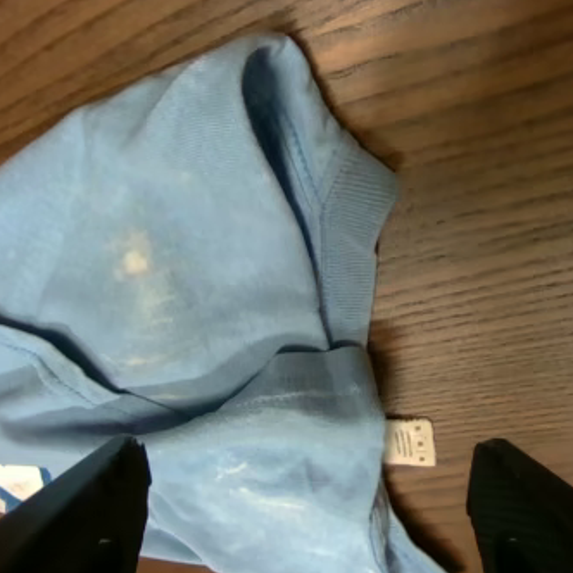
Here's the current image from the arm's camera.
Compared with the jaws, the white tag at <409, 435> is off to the right.
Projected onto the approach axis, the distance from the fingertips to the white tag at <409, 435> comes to 9.9 cm.
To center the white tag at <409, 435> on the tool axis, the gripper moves 3.9 cm right and 8.1 cm down.
